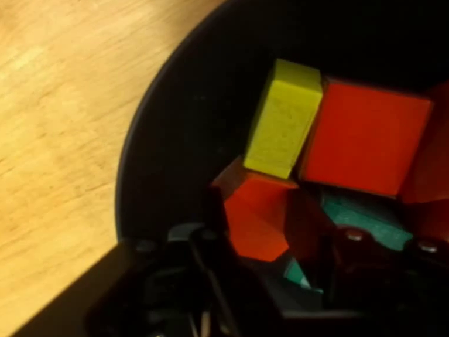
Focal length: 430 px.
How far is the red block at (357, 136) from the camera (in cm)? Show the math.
Real size ~ 3.9 cm
Opposite edges: (314, 128), (416, 149)
Size in the image = sqrt((416 - 314)**2 + (149 - 128)**2) = 104 px
Distance from the camera = focal length * real size / size in the image = 430 * 3.9 / 104 = 16.1 cm
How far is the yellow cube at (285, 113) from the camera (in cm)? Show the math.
Real size ~ 4.1 cm
Opposite edges: (267, 173), (301, 66)
Size in the image = sqrt((301 - 267)**2 + (173 - 66)**2) = 112 px
Distance from the camera = focal length * real size / size in the image = 430 * 4.1 / 112 = 15.7 cm
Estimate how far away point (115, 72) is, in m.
0.194
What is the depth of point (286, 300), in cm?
18.8
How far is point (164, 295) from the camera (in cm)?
11.8
